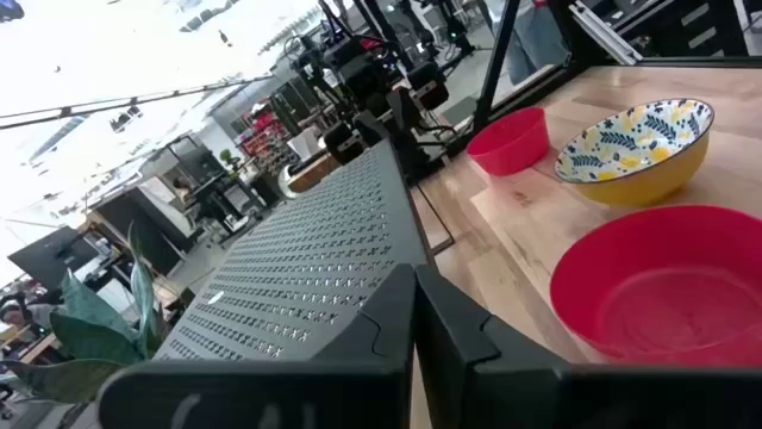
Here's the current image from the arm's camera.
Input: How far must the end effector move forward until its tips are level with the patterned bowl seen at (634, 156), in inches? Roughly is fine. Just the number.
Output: 11
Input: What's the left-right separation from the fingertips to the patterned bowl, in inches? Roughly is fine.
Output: 9 right
